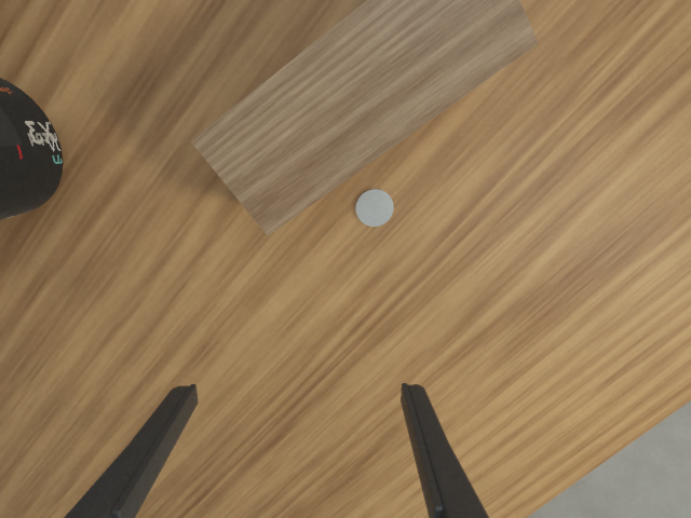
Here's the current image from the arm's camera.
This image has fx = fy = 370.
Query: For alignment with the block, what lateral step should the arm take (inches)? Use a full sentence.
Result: The lateral offset of the block from the gripper fingertips is 0.7 inches to the right.
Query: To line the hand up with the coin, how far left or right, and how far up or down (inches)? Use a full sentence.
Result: To center the coin on the tool axis, the gripper moves 1.2 inches to the right and 1.0 inches up.
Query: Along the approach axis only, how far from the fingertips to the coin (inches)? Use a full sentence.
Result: Depth-wise, along the approach, the coin lies in front of the fingers by 5.5 inches.
